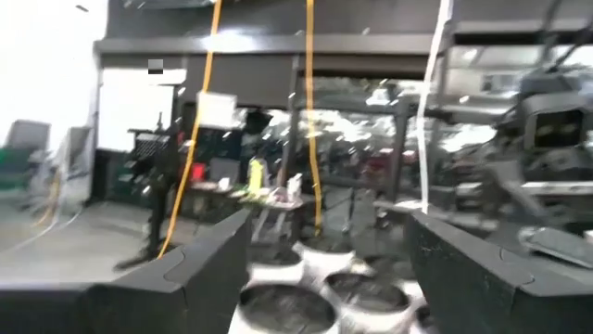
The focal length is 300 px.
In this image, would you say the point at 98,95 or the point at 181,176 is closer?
the point at 181,176

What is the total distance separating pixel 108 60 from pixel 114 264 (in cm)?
282.2

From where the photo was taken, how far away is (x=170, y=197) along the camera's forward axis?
2.26m

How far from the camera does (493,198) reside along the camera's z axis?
293 millimetres

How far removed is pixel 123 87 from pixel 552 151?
14.455 feet

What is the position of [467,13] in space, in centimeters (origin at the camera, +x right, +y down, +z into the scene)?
(147.4, -137.0, 259.8)

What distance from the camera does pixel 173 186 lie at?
2.20 meters

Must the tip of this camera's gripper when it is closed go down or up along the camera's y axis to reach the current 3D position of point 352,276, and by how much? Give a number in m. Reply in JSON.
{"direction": "down", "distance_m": 0.054}

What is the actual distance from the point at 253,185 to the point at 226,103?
1.43 metres

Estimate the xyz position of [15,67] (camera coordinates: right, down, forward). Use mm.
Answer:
(-3008, -1088, 3150)

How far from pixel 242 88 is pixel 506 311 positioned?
3.62 metres

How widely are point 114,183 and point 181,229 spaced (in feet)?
3.94

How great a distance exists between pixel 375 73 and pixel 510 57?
1213 mm

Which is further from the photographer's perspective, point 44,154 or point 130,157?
point 44,154

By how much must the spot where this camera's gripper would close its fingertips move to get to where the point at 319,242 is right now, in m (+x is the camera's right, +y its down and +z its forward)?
(0.009, 0.049, 0.171)

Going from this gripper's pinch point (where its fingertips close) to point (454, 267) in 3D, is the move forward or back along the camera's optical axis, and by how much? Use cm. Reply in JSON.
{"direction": "back", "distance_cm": 3.3}

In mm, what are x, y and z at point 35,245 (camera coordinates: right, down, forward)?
(-2280, 651, 2566)

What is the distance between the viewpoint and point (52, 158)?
11.627ft

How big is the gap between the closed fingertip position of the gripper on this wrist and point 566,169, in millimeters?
293

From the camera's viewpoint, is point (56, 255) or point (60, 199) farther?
point (60, 199)

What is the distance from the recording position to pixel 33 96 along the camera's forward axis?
3.34 m

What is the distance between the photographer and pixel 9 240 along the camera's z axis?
258.6 cm

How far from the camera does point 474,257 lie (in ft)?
0.23

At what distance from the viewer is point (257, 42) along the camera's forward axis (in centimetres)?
334.2

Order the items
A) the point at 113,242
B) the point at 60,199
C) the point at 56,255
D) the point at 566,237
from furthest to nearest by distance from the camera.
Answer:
the point at 60,199 > the point at 113,242 > the point at 56,255 > the point at 566,237

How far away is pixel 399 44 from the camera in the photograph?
2895mm

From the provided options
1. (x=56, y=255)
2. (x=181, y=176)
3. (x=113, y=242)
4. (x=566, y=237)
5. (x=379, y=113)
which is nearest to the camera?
(x=566, y=237)
